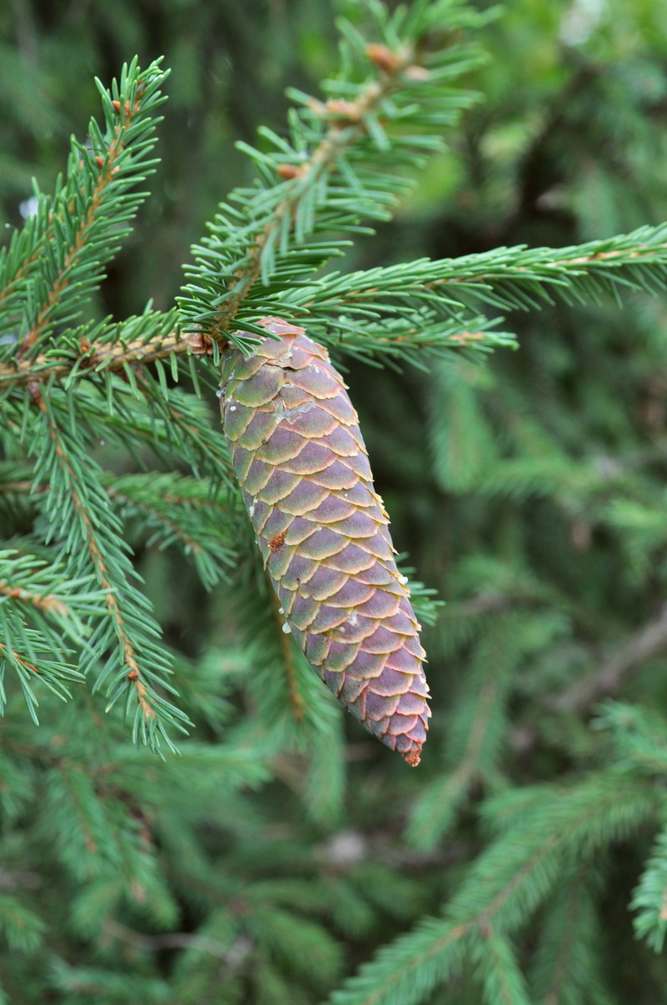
**Looking at the pine cone at <326, 532>, how wide is it?**
approximately 30 millimeters

**Need to know how long the spruce branch at <107, 569> is before moving on.**
approximately 96 millimeters

**What length does the pine cone at <326, 532> have?**
approximately 111 millimeters

